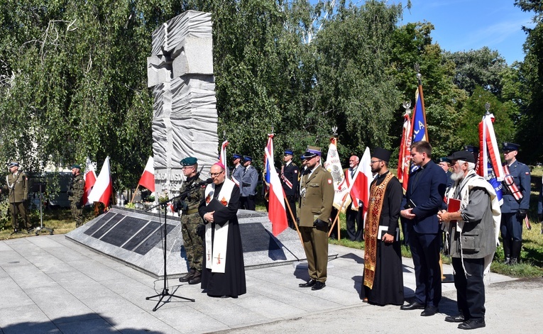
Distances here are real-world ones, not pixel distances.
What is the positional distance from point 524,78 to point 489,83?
1112 inches

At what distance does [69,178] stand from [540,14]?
2172 centimetres

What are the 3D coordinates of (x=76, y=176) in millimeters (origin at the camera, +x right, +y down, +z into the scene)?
(-5635, 266, 15023)

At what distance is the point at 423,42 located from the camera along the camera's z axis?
1612 inches

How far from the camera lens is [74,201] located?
14922 mm

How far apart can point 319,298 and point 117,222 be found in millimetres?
6207

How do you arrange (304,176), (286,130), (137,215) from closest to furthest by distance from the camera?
(304,176) < (137,215) < (286,130)

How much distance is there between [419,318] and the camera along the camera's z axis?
6.00 m

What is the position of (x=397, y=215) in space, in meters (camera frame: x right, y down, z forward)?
(1.58, 0.61, 6.53)

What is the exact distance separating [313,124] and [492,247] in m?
21.4

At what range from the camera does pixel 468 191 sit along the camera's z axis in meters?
5.62

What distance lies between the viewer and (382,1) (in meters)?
30.4

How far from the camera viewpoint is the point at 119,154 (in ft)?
56.6

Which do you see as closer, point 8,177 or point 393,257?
point 393,257

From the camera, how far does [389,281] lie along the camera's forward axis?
6.51 m

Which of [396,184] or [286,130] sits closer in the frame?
[396,184]

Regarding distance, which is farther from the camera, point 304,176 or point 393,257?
point 304,176

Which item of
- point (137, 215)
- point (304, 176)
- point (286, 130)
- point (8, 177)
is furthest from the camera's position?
point (286, 130)

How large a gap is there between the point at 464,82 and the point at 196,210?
63.9 metres

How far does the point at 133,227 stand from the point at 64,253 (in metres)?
1.64

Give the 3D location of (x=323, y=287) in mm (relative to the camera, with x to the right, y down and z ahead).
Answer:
(751, 1748, 7539)

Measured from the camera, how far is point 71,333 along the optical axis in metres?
5.53

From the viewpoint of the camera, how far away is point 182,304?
21.9ft
